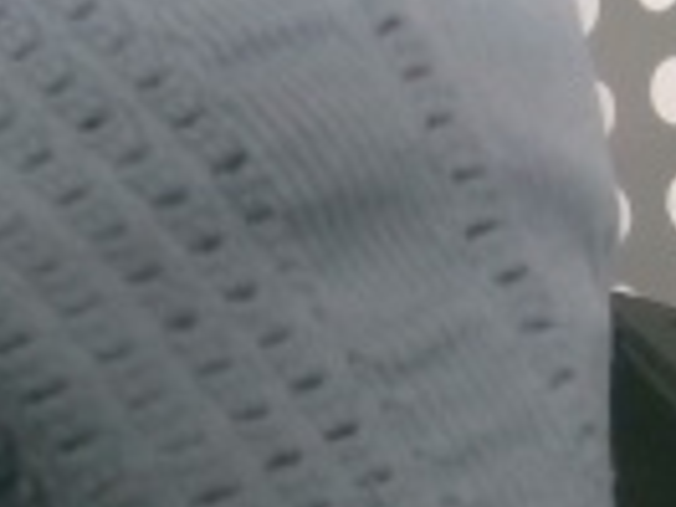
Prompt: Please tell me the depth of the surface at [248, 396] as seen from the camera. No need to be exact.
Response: 0.07 m.

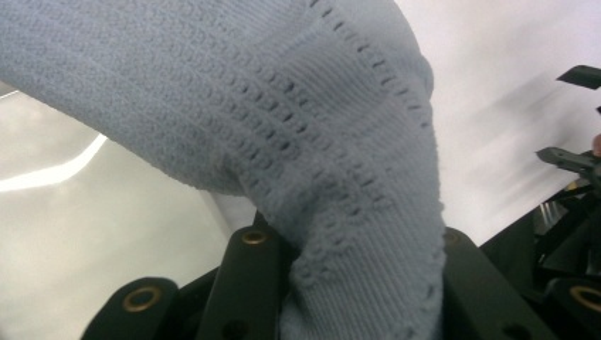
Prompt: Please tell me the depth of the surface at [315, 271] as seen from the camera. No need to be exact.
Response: 0.07 m.

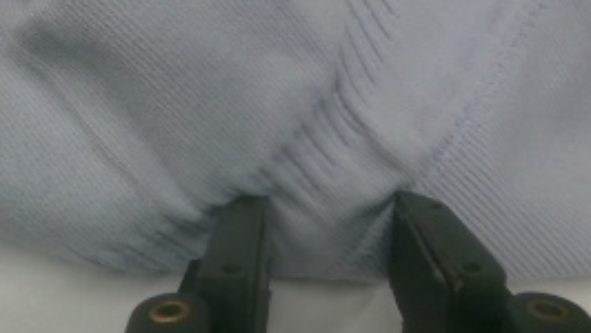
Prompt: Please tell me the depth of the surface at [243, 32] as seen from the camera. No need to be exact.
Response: 0.09 m.

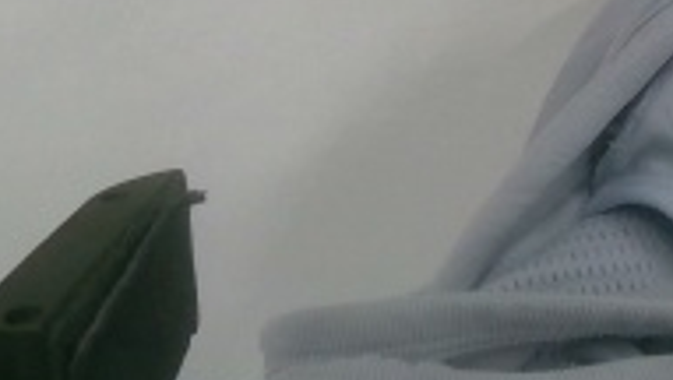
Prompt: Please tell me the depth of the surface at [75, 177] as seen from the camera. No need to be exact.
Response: 0.22 m.

